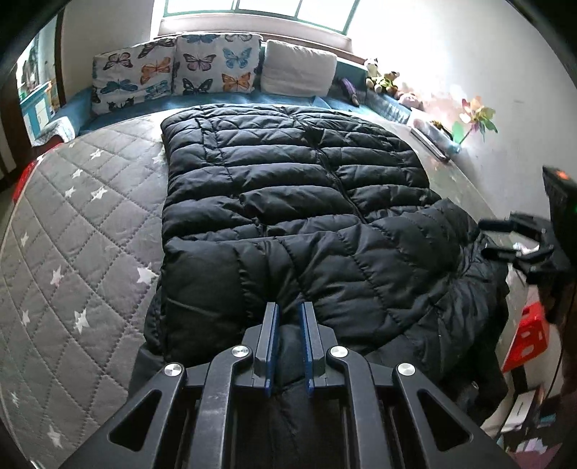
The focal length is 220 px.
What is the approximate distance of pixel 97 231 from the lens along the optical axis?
0.205 meters

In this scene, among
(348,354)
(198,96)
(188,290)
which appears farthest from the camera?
(198,96)

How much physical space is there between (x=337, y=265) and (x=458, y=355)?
0.137m

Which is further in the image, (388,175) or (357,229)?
(388,175)

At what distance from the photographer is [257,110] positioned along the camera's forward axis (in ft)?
1.080

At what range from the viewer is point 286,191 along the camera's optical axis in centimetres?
22.6

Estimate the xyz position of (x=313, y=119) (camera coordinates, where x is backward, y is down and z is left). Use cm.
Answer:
(-34.9, -22.9, -4.9)

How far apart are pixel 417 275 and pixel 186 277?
0.635ft

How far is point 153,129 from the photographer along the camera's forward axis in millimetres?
330

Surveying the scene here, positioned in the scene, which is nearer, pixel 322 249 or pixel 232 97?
pixel 322 249

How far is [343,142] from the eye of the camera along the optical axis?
32.9 cm

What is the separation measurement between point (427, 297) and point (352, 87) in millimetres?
2293

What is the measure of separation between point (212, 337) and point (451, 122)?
2.319 m

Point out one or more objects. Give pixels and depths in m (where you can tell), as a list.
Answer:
- pinwheel [476,117]
- coat [289,202]: 0.218 m
- bed [72,224]
- pillows [177,69]

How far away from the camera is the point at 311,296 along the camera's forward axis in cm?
15.7

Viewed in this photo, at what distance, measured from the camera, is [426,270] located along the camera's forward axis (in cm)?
18.8

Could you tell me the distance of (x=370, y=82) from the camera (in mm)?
1742

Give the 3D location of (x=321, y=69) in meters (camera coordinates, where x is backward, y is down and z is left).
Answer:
(-1.443, -1.543, -0.299)
